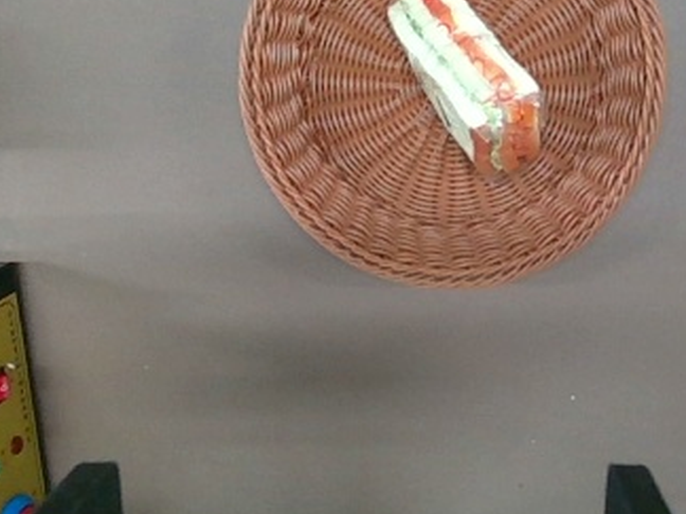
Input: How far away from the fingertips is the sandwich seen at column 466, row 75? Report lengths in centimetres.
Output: 37.5
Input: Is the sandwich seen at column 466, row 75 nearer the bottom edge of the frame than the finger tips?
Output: no
